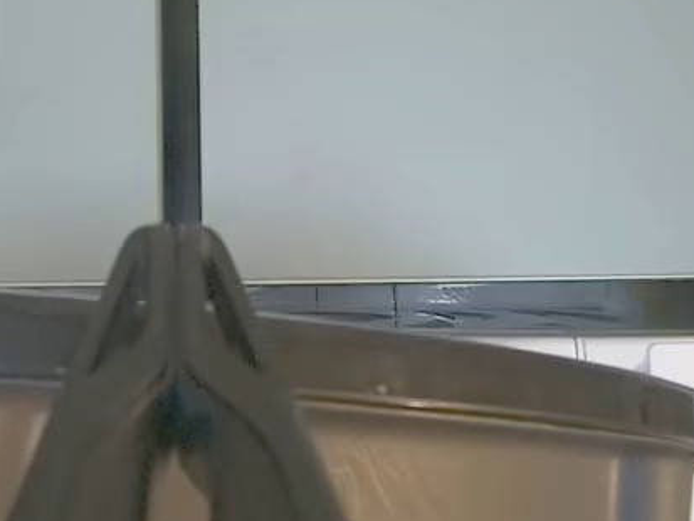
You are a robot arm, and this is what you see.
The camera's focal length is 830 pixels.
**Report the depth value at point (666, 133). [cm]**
52.1cm

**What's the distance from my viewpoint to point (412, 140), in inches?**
21.1in

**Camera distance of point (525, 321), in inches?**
21.0in

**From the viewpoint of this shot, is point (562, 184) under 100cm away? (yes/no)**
Yes

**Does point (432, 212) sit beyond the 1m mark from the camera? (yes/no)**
No

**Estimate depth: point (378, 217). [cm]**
53.8cm

